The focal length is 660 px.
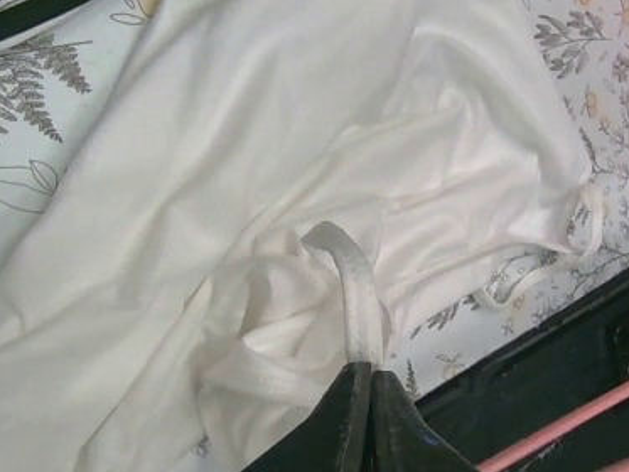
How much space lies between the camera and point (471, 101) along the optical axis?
1.064ft

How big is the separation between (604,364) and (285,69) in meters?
0.31

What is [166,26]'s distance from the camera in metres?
0.24

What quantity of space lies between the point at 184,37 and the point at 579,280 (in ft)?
0.92

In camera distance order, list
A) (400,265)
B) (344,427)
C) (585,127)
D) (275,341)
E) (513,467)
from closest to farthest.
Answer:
1. (344,427)
2. (275,341)
3. (400,265)
4. (513,467)
5. (585,127)

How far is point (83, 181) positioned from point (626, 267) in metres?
0.35

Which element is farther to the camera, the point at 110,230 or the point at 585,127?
the point at 585,127

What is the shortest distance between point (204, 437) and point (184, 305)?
6.3 cm

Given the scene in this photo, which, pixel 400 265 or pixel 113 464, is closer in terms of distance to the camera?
pixel 113 464

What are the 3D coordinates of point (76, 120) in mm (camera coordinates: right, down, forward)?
(-78, -37, 231)

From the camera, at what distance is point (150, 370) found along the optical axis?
225mm

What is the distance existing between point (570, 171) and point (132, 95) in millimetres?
243

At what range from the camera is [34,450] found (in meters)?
0.21

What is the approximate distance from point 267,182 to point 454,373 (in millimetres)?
157

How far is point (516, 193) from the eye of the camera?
34.8 centimetres

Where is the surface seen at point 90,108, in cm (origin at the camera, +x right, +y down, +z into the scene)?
(-7.4, -4.2, 23.3)

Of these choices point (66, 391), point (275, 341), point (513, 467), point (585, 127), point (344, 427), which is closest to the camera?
point (344, 427)

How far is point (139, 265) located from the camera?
22.5 cm

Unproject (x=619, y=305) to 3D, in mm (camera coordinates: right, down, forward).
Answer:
(205, 46, 424)

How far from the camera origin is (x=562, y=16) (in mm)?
374

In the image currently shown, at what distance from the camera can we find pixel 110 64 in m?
0.24

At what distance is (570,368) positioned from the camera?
1.314ft

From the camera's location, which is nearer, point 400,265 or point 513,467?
point 400,265
